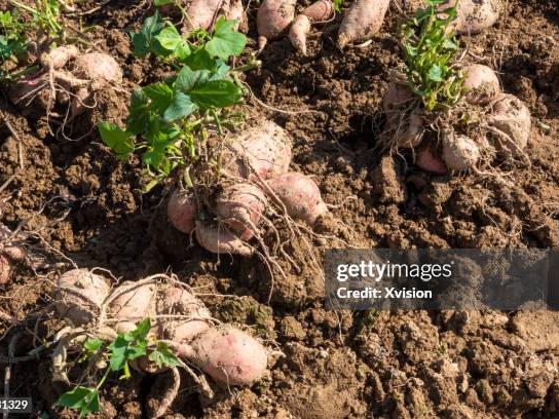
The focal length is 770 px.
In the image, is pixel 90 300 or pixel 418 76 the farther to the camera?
pixel 418 76

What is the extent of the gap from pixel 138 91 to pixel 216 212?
0.50 metres

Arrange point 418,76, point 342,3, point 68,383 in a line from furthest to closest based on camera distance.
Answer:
1. point 342,3
2. point 418,76
3. point 68,383

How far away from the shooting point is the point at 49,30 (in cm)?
296

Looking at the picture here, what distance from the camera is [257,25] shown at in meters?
3.35

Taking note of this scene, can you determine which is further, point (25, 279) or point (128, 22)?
point (128, 22)

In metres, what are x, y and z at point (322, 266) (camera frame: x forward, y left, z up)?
(2.65, -0.15, -0.20)

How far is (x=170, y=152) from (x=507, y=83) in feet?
4.90

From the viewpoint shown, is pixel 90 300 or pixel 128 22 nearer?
pixel 90 300

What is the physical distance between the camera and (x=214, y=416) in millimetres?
2400

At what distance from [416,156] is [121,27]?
1423 mm

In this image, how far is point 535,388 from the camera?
2.48 m

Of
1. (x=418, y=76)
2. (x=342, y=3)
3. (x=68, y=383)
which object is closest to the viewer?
(x=68, y=383)

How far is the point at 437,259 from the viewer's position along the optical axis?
108 inches

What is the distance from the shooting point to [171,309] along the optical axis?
2483 millimetres

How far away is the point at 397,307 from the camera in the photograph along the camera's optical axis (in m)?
2.66

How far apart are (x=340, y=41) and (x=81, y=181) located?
3.93ft

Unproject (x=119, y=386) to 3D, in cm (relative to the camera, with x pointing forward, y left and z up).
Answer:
(240, 50, -56)

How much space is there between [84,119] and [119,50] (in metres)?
0.39

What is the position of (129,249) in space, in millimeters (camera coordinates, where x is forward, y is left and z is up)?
(2789, 544, -144)

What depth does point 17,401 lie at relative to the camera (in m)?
2.46

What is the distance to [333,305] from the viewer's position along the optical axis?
2.63 meters

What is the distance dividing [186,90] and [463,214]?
1.17 m
